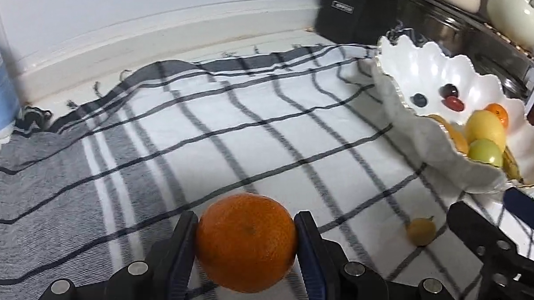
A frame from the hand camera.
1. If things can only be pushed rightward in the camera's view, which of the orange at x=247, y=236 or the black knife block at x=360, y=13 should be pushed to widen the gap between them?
The black knife block.
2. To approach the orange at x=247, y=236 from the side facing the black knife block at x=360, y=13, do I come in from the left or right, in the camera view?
Right.
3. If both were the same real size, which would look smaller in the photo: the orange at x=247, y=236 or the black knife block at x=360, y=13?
The black knife block.
